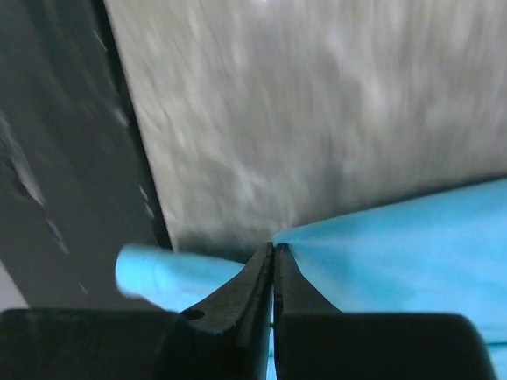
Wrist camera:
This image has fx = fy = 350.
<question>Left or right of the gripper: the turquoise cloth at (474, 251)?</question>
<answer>Right</answer>
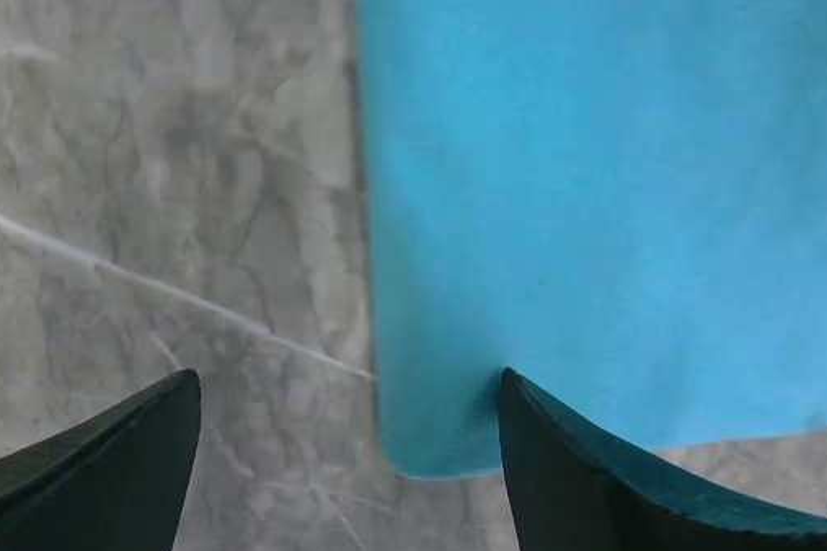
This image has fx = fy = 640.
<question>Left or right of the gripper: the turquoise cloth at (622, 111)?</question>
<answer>Right</answer>
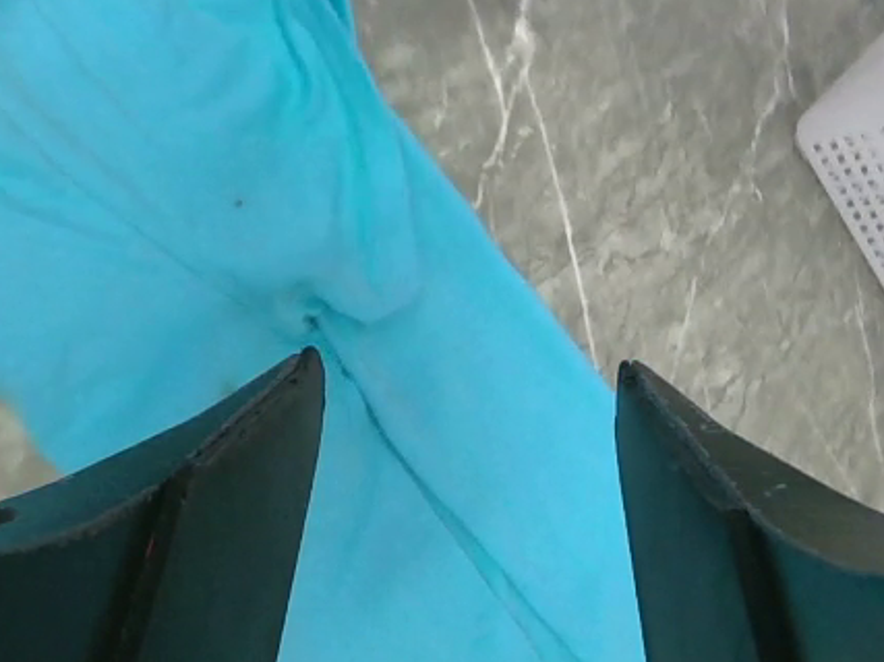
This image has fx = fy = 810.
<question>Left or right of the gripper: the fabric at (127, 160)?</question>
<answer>Left</answer>
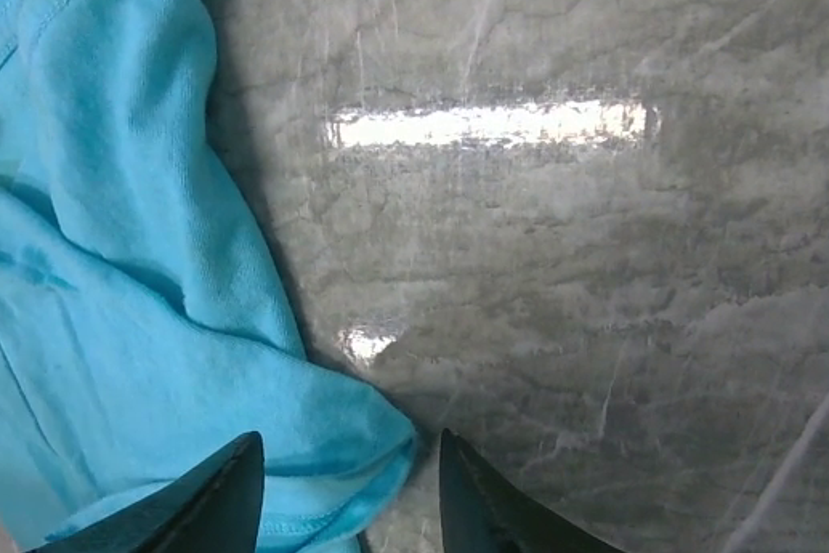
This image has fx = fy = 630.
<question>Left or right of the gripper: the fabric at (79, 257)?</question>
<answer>Left</answer>
